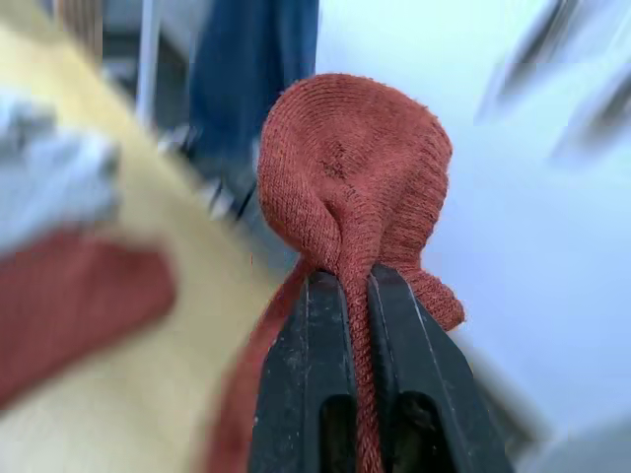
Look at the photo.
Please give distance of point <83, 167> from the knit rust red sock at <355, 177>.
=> 24.9 cm
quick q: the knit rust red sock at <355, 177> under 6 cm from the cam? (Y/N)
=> N
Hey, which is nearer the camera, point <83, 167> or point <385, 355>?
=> Point <385, 355>
